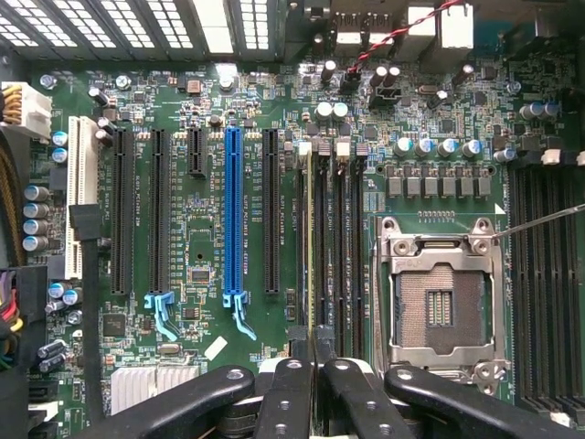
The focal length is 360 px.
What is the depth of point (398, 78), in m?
0.214
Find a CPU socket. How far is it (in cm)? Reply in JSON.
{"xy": [445, 329], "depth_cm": 20.4}
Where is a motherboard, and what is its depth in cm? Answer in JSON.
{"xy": [257, 191], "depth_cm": 20.7}
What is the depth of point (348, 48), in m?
0.203
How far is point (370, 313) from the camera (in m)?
0.205
